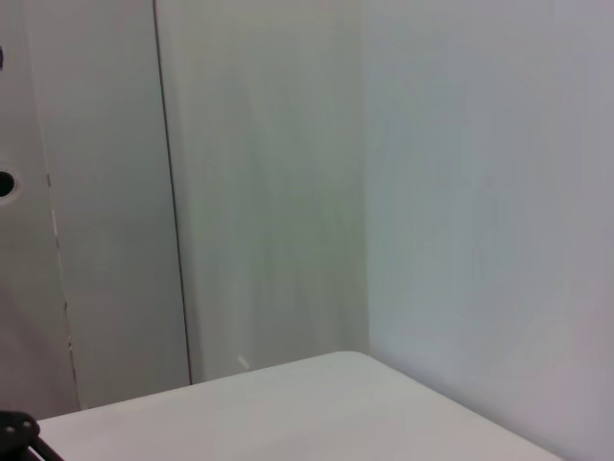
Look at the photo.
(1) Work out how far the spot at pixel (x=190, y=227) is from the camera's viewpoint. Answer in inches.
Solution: Close to 68.8 inches.
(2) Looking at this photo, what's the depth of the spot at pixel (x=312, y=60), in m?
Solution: Depth: 1.010 meters.
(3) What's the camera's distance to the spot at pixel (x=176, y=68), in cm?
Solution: 165.4 centimeters from the camera.
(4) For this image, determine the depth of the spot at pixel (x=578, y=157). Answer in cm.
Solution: The spot at pixel (x=578, y=157) sits about 44.8 centimeters away.
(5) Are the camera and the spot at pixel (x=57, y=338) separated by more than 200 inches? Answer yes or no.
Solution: no
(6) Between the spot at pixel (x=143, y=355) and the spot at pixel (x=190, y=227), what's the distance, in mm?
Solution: ~489 millimeters
